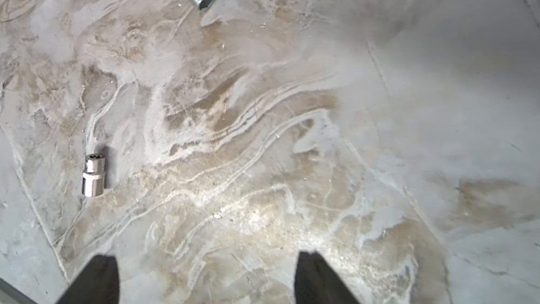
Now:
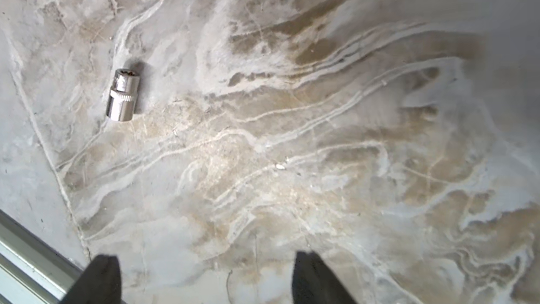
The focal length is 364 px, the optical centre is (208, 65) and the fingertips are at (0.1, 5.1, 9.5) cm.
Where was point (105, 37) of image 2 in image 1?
[79, 130]
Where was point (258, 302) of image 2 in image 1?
out of view
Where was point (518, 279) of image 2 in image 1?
[412, 286]
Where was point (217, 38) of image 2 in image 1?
[156, 119]
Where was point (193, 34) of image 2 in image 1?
[139, 119]
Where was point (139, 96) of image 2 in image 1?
[107, 174]
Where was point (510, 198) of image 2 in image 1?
[387, 216]
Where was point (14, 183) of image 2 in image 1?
[23, 262]
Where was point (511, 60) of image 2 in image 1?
[360, 105]
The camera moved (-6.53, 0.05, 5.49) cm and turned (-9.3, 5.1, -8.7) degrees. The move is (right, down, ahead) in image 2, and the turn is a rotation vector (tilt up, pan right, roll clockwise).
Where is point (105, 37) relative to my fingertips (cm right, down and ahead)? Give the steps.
Same point in image 1: (79, 130)
Lens distortion: small
Corrected for the turn = (79, 130) rotated by (9.3, -5.1, 8.7) degrees = (39, 49)
Shift in x = 39 - 105 = -66 px
Pixels from centre = 39 - 208 = -169 px
Depth = (focal length × move right - pixels from centre × move ahead) / shift = (364 × (-6.53) - (-169) × 5.49) / (-66) = (-2376.92 - (-927.81)) / (-66) = -1449.11 / (-66) = 22.0 cm
Right of the camera = (x - centre x) × depth / focal length = (105 - 208) × 22.0 / 364 = -6.2 cm
Down from the camera = (y - centre y) × depth / focal length = (37 - 65) × 22.0 / 364 = -1.7 cm
Offset = (right, down, depth) - fingertips = (-6.2, -1.7, 22.0) - (0.1, 5.1, 9.5) = (-6.3, -6.8, 12.5) cm
Would closing now pinch that exact spot? no
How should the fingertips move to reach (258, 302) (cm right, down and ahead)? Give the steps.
Same point in image 1: out of view, so can't triangulate
Estimated depth ≈ 20.8 cm
Right of the camera ≈ 2.9 cm
Down from the camera ≈ 12.7 cm
Offset = (right, down, depth) - fingertips = (2.9, 12.7, 20.8) - (0.1, 5.1, 9.5) = (2.8, 7.6, 11.3) cm
Would closing now pinch that exact spot? no
